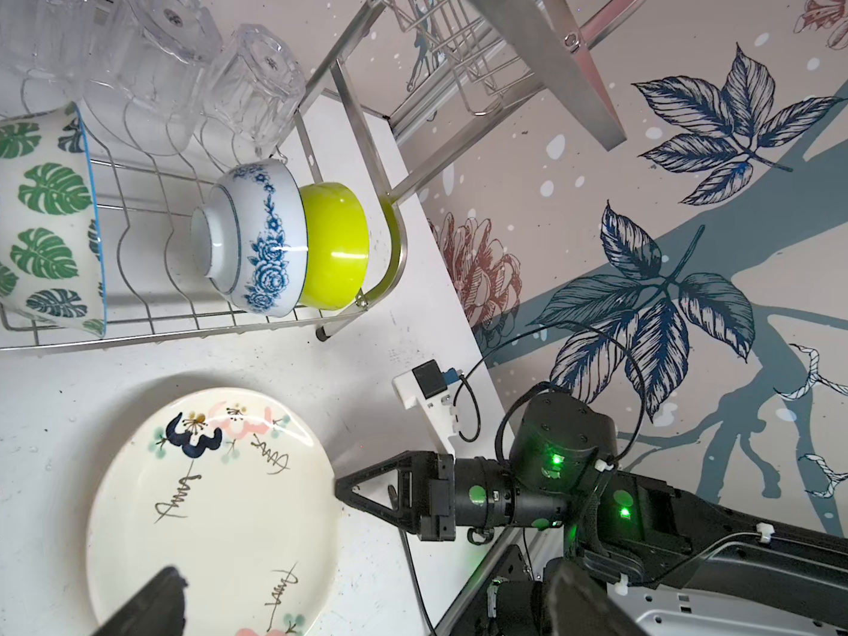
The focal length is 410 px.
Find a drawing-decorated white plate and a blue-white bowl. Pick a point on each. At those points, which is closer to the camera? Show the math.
Drawing-decorated white plate: at (214, 501), depth: about 31.2 cm
Blue-white bowl: at (250, 233), depth: about 28.0 cm
Depths: 28.0 < 31.2
Closer to the camera: blue-white bowl
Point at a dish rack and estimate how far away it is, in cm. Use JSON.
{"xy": [146, 183], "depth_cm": 38.6}
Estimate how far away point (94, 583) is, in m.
0.243
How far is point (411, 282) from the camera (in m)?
0.660
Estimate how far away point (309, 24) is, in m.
0.588
